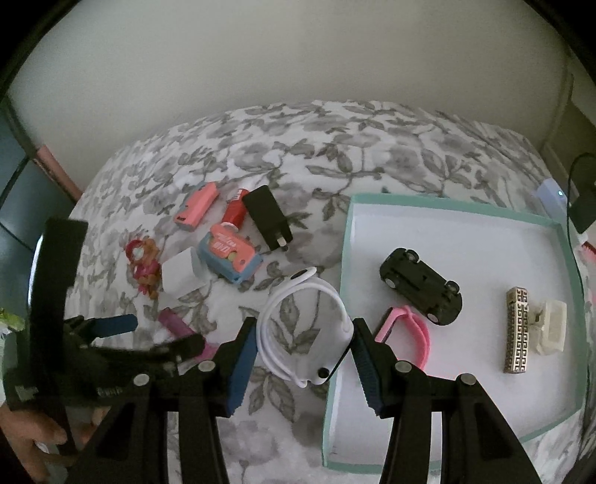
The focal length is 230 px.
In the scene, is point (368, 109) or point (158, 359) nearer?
point (158, 359)

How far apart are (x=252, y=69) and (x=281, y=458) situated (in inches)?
24.61

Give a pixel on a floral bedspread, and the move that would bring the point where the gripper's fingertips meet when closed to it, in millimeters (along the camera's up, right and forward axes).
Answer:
(373, 149), offset (187, 93, 139)

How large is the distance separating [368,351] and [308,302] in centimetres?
11.3

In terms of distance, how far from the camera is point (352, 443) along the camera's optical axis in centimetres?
13.3

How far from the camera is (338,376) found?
15.7 cm

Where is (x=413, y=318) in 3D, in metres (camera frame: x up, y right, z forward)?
(-0.042, 0.083, 0.154)

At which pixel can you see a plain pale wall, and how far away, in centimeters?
(298, 67), 34.3 centimeters

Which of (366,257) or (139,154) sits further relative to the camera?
(139,154)

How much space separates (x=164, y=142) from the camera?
1.442 ft

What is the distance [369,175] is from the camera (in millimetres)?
249

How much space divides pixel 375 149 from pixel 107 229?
1.616ft

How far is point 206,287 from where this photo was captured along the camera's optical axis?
22.3 centimetres

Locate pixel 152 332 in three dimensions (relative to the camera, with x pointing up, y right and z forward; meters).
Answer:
(-0.079, -0.167, 0.209)

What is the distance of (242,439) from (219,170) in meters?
0.33

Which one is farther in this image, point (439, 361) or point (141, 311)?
point (141, 311)

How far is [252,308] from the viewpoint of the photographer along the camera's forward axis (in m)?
0.20

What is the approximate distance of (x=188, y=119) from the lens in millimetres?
483

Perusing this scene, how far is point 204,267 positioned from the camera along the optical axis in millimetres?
235
